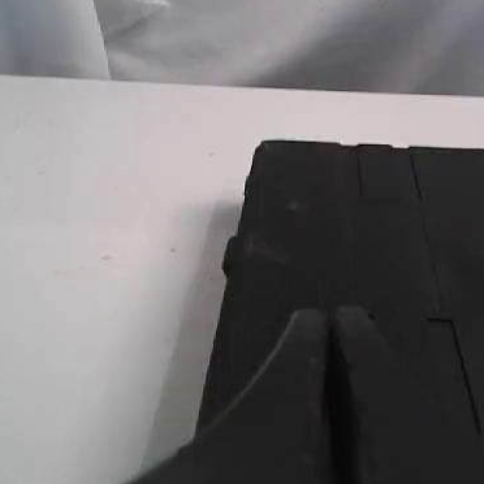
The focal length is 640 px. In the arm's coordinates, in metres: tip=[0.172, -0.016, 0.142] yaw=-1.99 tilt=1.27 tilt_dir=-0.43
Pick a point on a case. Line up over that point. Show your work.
Case: at (431, 303)
Going straight down, the gripper lands: below the picture
Error right in the picture ≈ 0.057 m
Error up in the picture ≈ 0.143 m
Picture right, in the arm's axes = (cos(yaw), sin(yaw)) = (cos(-1.99), sin(-1.99)) = (-0.407, -0.913)
Picture up, in the arm's axes = (-sin(yaw), cos(yaw)) = (0.913, -0.407)
Move = error right × picture right + error up × picture up = 0.057 × (-0.407, -0.913) + 0.143 × (0.913, -0.407) = (0.107, -0.110) m
New position = tip + move = (0.172, -0.016) + (0.107, -0.110) = (0.279, -0.126) m
Length of the move = √(0.107² + (-0.110)²) = 0.153 m
Lined up before moving (within 0.02 m)? 0.153 ≥ 0.02, so no
